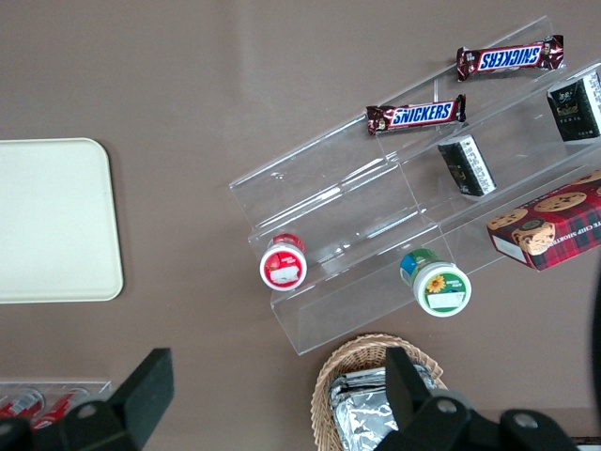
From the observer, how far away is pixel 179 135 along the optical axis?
1.820 ft

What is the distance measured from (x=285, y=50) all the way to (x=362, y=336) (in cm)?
45.3

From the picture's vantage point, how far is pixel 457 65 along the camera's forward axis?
513mm

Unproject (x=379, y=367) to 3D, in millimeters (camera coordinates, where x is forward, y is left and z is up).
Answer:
(587, -116, -228)

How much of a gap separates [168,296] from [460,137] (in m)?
0.485

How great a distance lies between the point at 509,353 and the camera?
61.6 cm

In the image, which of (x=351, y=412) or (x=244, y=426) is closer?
(x=351, y=412)

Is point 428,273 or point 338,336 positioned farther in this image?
point 338,336

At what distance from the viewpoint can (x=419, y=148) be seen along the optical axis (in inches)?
21.55

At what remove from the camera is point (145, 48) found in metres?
0.534

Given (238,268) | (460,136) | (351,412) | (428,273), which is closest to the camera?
(428,273)

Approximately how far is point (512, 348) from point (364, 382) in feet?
0.850

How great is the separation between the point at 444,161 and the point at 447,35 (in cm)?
17.6

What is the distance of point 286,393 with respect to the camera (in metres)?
0.629

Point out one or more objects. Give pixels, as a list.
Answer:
- tray (52,221)

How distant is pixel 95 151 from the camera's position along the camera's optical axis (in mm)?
559

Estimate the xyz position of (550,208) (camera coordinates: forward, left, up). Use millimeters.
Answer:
(382, -249, 15)

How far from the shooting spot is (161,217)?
1.895 ft
